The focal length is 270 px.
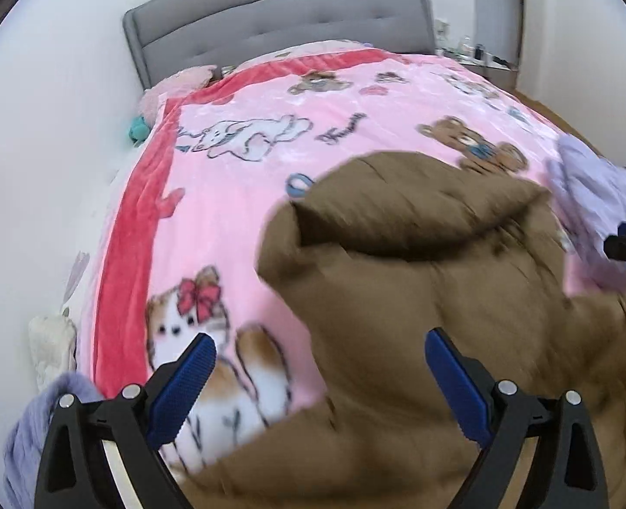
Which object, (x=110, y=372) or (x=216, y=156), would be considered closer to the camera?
(x=110, y=372)

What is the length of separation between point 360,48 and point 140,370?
1252 millimetres

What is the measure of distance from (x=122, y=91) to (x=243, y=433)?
1.325 m

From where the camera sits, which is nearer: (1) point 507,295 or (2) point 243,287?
(1) point 507,295

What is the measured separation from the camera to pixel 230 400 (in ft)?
0.784

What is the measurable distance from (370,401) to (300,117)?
600 millimetres

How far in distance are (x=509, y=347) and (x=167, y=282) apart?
403mm

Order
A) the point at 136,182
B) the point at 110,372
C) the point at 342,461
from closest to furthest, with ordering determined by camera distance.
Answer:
the point at 342,461 < the point at 110,372 < the point at 136,182

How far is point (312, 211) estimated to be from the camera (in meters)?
0.205

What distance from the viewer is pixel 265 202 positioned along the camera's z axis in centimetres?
40.8

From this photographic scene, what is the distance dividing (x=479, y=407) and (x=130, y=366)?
0.374 m

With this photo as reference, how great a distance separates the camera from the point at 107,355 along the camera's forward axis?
284 millimetres

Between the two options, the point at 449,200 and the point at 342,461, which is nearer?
the point at 342,461

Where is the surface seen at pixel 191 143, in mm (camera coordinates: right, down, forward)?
(-318, -291, 607)

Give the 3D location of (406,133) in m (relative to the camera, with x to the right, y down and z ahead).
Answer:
(0.185, -0.246, 0.480)

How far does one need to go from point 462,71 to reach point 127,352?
1326 millimetres

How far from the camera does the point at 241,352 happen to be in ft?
0.883

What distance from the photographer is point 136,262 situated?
0.379m

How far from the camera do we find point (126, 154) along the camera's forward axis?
0.832 m

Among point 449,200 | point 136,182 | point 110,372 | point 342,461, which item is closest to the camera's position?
point 342,461

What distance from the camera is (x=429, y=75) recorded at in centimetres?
68.9

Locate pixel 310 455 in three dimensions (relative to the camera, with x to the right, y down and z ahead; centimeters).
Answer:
(-0.3, 14.7, 15.8)

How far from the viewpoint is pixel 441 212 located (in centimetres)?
20.8
